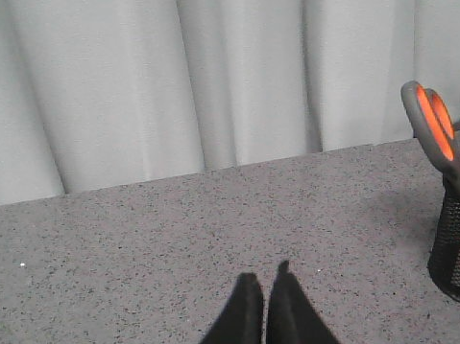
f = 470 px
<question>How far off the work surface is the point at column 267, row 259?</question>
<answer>approx. 0.0 cm</answer>
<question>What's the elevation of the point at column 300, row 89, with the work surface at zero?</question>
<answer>approx. 8.3 cm</answer>
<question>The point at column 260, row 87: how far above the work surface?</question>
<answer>approx. 9.8 cm</answer>
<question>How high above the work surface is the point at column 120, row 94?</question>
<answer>approx. 10.8 cm</answer>
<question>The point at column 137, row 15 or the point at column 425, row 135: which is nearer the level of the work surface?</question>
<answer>the point at column 425, row 135</answer>
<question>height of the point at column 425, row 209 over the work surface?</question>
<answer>approx. 0.0 cm</answer>
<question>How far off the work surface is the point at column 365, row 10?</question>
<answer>approx. 17.3 cm</answer>
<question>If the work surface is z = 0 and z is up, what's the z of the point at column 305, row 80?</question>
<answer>approx. 9.1 cm</answer>
